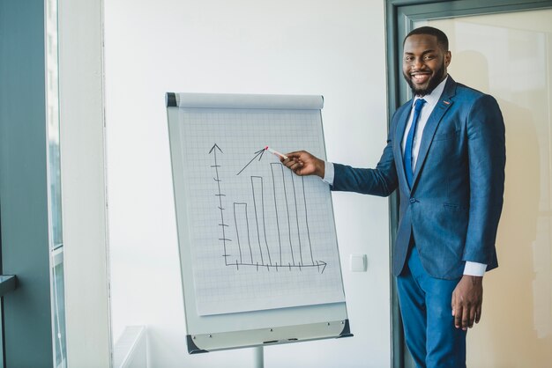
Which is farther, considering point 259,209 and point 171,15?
point 171,15

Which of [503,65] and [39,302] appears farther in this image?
[503,65]

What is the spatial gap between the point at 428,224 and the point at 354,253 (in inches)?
24.1

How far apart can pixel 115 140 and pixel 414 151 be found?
1.36 m

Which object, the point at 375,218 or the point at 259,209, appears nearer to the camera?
the point at 259,209

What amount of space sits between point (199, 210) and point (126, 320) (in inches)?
38.8

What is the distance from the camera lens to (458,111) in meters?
1.67

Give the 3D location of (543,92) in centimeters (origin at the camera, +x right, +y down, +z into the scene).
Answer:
(116, -40, 209)

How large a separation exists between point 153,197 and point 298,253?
0.90 metres

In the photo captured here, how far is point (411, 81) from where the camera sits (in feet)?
5.96

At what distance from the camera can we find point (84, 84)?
1.73 m

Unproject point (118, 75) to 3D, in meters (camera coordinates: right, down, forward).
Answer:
(-0.74, -0.51, 2.27)

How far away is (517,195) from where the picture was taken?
2131 millimetres

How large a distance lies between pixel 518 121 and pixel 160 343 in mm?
1944

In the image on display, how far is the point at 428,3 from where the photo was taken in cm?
216

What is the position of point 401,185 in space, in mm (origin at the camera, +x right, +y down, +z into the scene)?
(483, 5, 1854)

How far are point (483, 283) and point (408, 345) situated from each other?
511mm

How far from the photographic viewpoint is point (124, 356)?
6.41ft

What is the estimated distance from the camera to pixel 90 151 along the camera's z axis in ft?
5.79

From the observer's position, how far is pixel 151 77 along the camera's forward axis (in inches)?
89.4

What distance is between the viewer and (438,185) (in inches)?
66.6
